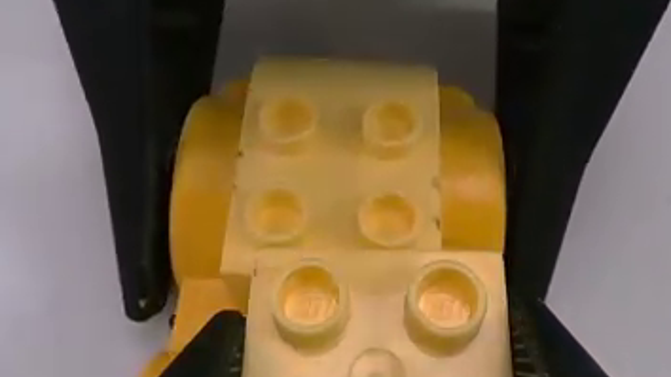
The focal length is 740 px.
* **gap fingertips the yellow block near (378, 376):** 1.0 centimeters
